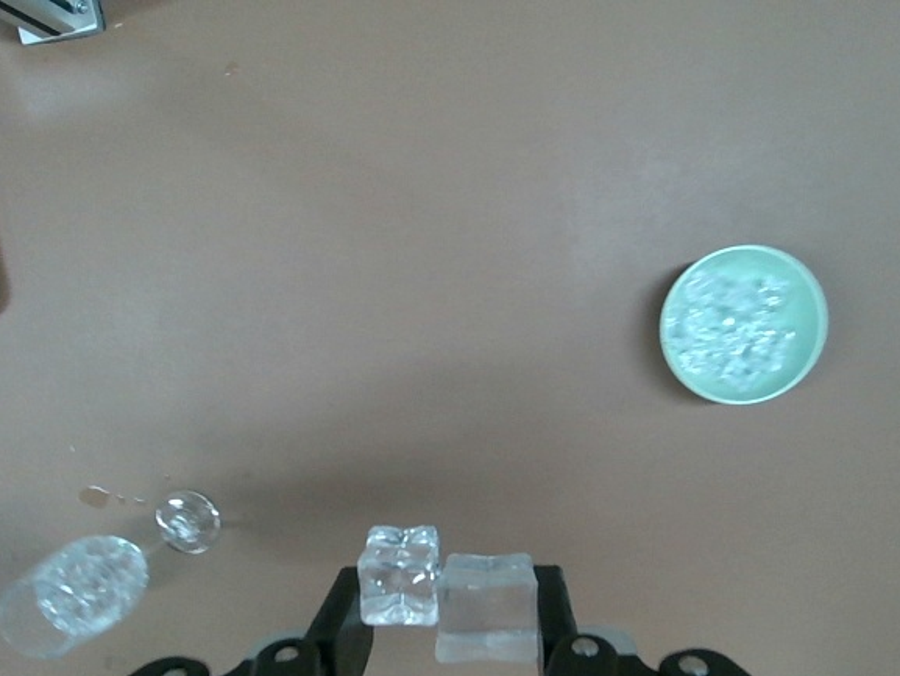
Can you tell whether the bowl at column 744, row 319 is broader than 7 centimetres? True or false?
true

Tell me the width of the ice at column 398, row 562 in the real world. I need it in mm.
Probably around 19 millimetres.

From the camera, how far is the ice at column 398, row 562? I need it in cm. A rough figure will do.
It's 15 centimetres away.

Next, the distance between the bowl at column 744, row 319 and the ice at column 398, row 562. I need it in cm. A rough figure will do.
It's about 46 centimetres.

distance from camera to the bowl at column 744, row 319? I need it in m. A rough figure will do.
Its depth is about 0.53 metres.

